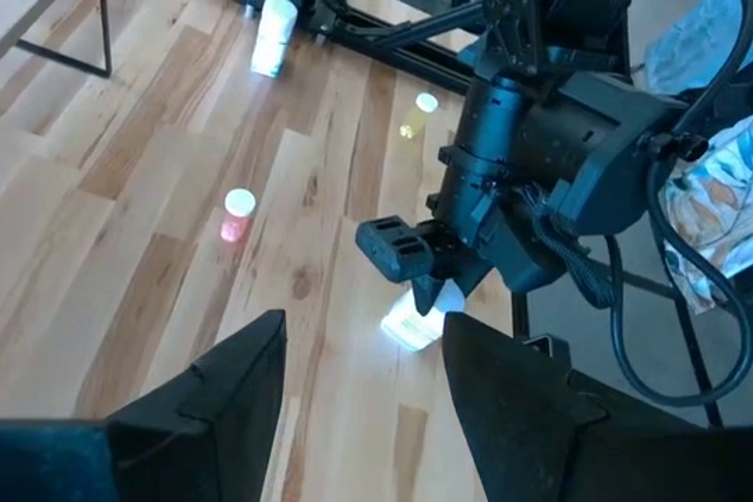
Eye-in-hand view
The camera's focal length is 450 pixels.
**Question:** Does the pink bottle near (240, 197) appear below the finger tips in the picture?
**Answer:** no

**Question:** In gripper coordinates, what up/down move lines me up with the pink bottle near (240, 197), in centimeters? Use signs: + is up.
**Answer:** -3.6

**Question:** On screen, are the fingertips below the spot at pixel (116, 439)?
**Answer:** no

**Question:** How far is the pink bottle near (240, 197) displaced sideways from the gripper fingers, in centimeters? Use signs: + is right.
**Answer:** -9.5

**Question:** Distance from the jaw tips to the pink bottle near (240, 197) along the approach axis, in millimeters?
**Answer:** 310

